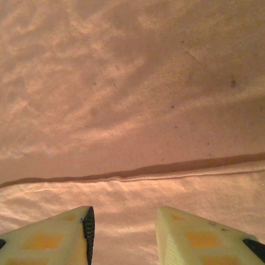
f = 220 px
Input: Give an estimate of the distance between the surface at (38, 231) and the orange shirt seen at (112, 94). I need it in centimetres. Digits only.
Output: 12
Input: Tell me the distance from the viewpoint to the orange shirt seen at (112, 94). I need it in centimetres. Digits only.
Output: 17
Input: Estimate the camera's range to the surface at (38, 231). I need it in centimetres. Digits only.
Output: 7
